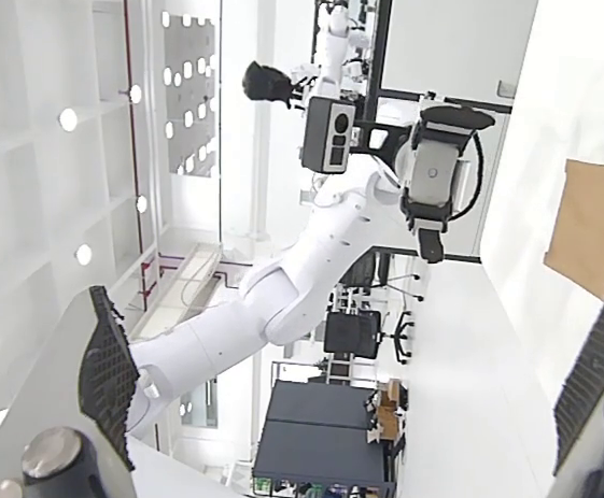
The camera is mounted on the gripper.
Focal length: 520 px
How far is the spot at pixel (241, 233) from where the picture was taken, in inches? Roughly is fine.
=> 304 in
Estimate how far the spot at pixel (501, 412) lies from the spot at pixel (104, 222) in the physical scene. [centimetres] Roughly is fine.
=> 565 cm
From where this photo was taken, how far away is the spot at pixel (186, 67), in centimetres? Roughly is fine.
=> 727 cm
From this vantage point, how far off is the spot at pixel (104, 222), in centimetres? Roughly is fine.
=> 683 cm
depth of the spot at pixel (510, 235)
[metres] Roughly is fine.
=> 0.71 m
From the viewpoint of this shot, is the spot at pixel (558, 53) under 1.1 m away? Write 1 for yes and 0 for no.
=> 1
